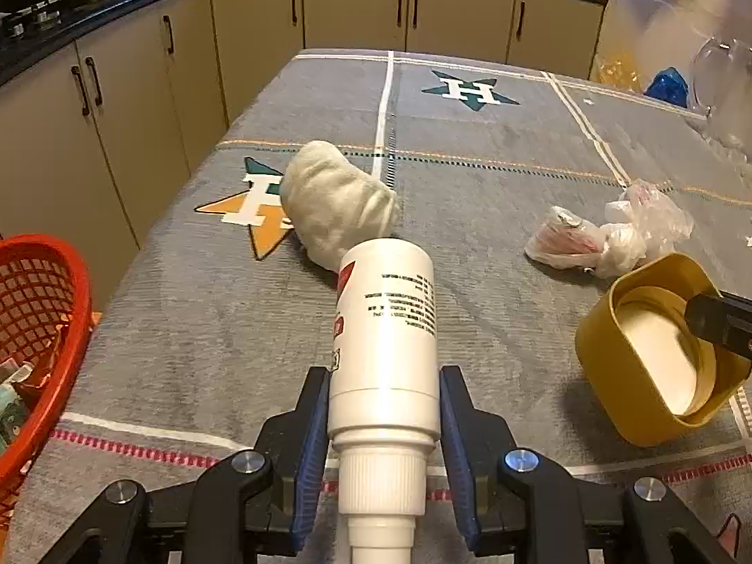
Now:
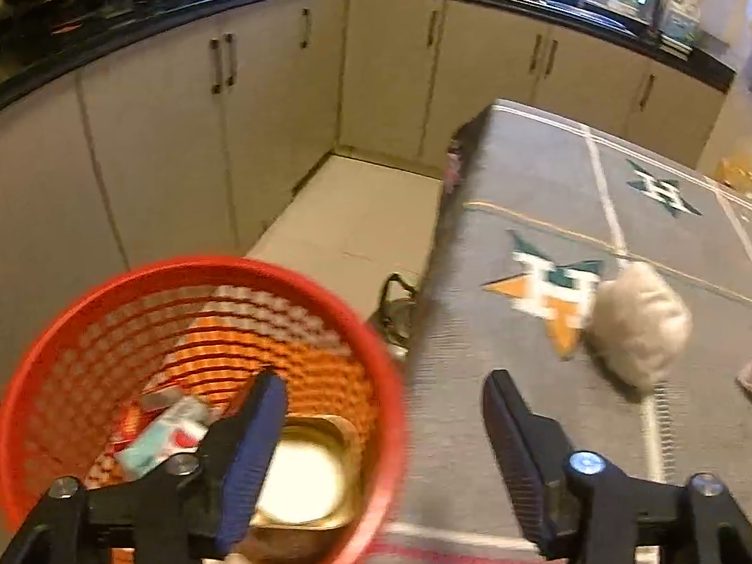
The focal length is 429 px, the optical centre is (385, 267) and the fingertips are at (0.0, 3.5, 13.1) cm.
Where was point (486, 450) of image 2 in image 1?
[150, 349]
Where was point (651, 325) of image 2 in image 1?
[318, 199]
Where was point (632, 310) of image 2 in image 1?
[297, 190]
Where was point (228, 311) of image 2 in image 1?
[34, 282]
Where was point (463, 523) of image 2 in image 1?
[120, 413]
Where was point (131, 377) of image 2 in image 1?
out of view
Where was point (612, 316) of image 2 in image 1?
[285, 201]
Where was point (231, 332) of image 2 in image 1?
[45, 301]
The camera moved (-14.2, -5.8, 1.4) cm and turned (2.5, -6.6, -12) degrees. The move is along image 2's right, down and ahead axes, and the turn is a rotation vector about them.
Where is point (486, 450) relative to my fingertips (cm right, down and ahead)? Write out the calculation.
In image 1: (150, 349)
Lens distortion: too large to triangulate
Estimated depth: about 17.6 cm
Right of the camera: about 4.5 cm
Down from the camera: about 8.2 cm
Offset = (right, down, depth) - fingertips = (4.5, 8.2, 17.6) - (0.0, 3.5, 13.1) = (4.5, 4.7, 4.5) cm
If I closed now, would that point be between the fingertips? no
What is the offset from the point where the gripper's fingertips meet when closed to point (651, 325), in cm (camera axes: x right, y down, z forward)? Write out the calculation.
In image 1: (318, 199)
Lens distortion: too large to triangulate
Estimated depth: about 19.4 cm
Right of the camera: about 14.1 cm
Down from the camera: about 3.1 cm
Offset = (right, down, depth) - fingertips = (14.1, 3.1, 19.4) - (0.0, 3.5, 13.1) = (14.1, -0.4, 6.3) cm
If I closed now, would that point be between the fingertips? no
